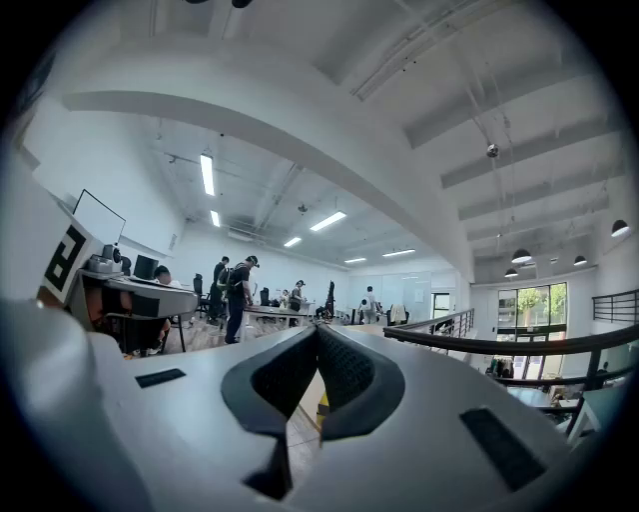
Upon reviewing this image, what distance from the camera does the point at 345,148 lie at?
40.18 inches

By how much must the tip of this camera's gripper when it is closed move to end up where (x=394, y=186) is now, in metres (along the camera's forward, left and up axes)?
(1.221, -0.742, 0.708)

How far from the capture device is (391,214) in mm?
1467

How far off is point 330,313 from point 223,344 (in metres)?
2.979

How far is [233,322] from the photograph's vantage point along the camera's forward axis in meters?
2.220

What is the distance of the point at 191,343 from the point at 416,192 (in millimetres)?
3950

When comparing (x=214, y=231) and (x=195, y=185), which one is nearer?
(x=195, y=185)

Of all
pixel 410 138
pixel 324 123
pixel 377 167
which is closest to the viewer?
pixel 324 123

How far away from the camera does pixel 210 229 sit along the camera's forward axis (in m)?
4.868

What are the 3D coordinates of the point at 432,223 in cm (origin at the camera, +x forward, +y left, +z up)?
(181.2, -158.2, 41.2)

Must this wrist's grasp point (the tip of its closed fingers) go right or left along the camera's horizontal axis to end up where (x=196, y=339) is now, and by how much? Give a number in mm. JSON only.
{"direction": "left", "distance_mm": 2124}

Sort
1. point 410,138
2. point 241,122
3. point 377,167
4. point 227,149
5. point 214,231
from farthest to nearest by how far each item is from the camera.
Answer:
point 214,231 > point 227,149 > point 410,138 > point 377,167 > point 241,122

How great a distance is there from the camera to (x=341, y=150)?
0.991 meters

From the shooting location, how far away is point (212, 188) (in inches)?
91.86

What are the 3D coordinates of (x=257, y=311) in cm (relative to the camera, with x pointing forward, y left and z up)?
(232.2, 106.6, -98.7)

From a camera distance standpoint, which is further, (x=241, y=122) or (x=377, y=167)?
(x=377, y=167)

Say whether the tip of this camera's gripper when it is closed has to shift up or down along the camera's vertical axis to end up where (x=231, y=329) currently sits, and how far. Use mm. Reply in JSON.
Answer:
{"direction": "down", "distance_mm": 1269}

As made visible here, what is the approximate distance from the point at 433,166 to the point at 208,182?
4133 millimetres

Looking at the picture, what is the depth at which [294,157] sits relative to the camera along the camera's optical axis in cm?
95.0

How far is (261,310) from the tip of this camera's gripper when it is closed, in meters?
2.725

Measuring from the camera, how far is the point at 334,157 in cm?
94.2

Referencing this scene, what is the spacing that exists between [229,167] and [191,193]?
1996mm

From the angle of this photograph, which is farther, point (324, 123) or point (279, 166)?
point (279, 166)

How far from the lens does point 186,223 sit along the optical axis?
4.414 m

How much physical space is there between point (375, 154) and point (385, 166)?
0.157m

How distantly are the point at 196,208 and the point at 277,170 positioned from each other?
3.717 m

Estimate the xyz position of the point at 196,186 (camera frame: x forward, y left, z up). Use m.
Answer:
(3.089, 3.262, 1.739)
